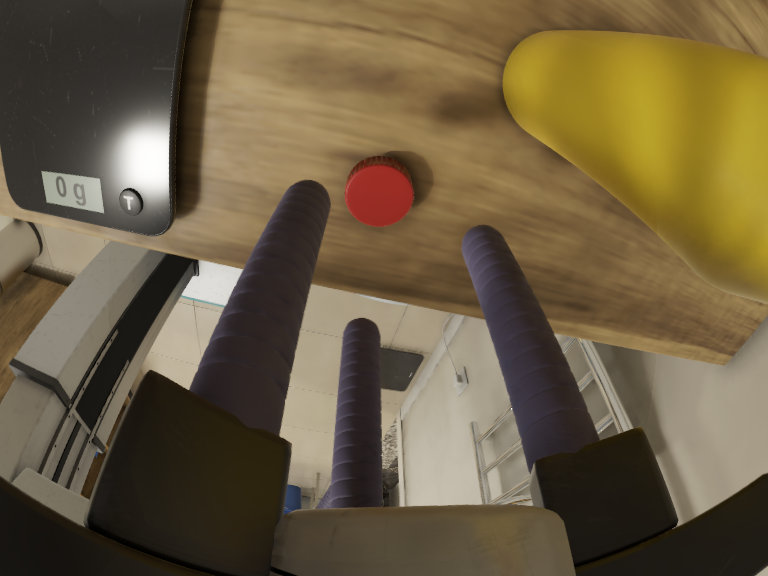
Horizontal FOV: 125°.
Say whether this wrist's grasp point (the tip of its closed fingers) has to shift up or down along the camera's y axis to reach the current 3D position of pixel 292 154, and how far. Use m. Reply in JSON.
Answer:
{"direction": "up", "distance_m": 0.059}

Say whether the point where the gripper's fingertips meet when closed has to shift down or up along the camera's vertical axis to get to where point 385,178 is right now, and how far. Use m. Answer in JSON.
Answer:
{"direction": "up", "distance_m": 0.042}

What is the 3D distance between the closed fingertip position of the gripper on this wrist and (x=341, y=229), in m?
0.07

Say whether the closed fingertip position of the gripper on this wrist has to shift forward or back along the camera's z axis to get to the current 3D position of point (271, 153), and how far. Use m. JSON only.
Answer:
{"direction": "forward", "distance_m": 0.034}

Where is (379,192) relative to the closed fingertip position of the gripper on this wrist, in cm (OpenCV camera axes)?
(-0.2, -3.6, 3.4)

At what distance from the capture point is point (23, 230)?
101.5cm

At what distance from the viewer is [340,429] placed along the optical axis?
11.2cm

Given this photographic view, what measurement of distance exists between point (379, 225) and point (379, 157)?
0.04m

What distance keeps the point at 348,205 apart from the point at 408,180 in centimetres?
3.4

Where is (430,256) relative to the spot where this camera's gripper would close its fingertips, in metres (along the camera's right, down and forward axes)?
(0.029, -0.007, 0.078)

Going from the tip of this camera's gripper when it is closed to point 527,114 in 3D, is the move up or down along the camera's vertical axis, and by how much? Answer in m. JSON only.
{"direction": "up", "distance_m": 0.063}

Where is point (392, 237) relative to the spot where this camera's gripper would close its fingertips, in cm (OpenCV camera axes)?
(0.5, -1.8, 7.0)

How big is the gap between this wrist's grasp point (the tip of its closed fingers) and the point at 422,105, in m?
0.09

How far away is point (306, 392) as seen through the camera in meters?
1.79

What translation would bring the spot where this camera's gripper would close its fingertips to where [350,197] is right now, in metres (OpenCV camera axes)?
(-0.017, -0.034, 0.036)

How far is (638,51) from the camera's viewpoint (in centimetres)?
6.1

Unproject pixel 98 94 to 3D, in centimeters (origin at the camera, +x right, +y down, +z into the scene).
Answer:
(-15.5, -10.5, 12.5)

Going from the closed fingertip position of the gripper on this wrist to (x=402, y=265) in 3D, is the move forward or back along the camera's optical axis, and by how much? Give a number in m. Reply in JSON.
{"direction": "forward", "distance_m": 0.082}

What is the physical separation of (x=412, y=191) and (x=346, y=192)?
0.111 feet

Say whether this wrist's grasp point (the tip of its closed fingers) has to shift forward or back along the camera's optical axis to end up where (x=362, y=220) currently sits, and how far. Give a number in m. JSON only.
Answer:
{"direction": "forward", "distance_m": 0.044}
